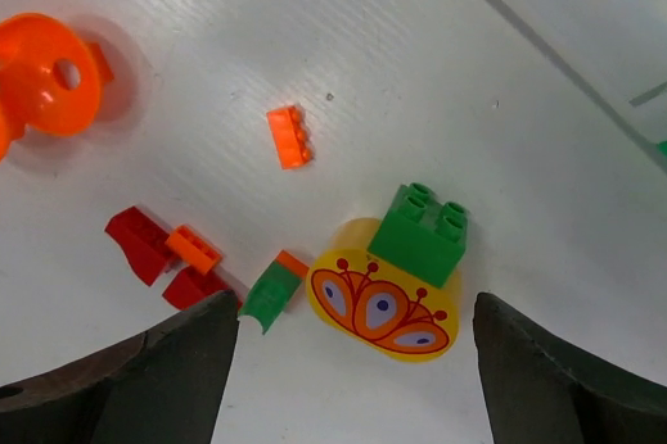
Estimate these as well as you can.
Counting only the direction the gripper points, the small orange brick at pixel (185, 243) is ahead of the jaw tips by 0.066 m.
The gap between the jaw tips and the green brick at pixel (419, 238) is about 0.046 m.
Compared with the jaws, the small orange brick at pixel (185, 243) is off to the left.
